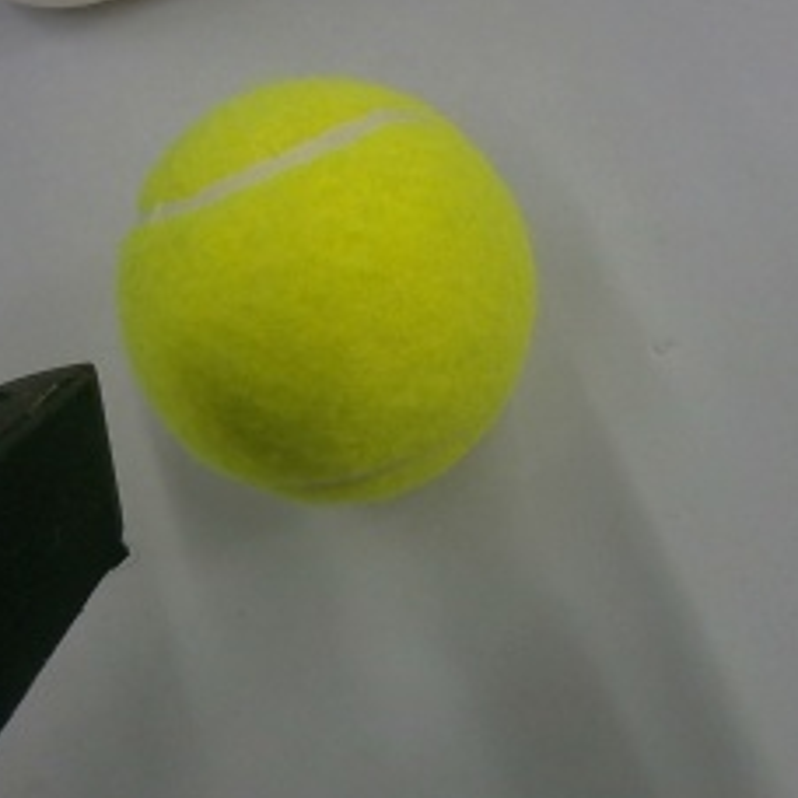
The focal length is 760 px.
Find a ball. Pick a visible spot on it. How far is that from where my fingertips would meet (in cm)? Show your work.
Where the fingertips would meet: at (496, 446), depth ≈ 11.2 cm
Ball: at (327, 288), depth ≈ 9.5 cm
Ahead = object depth − fingertip depth = 9.5 − 11.2 = -1.7 cm
Right of the fingertips ≈ -2.2 cm
Down from the fingertips ≈ -2.1 cm
Total distance = √(ahead² + right² + down²) = √((-1.7)² + (-2.2)² + (-2.1)²) = 3.5 cm
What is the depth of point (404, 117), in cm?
10.6
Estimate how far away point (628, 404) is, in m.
0.157
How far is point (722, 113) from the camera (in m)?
0.178
